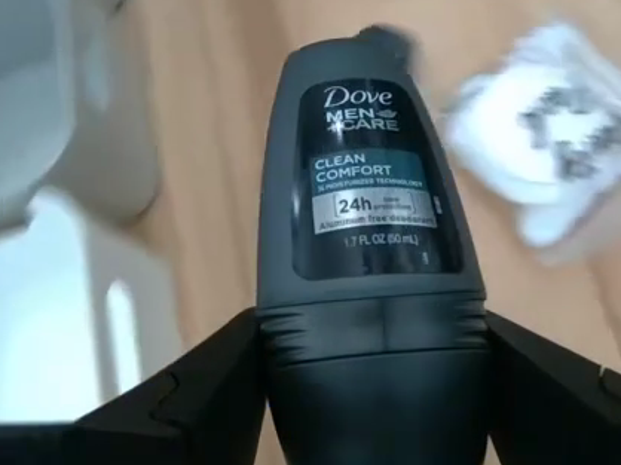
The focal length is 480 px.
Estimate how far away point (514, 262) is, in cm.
22.7
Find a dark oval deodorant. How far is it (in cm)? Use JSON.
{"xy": [372, 291], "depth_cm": 8.5}
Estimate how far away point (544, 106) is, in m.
0.214
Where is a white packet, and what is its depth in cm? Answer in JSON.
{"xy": [569, 141], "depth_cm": 21.1}
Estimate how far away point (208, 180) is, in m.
0.269
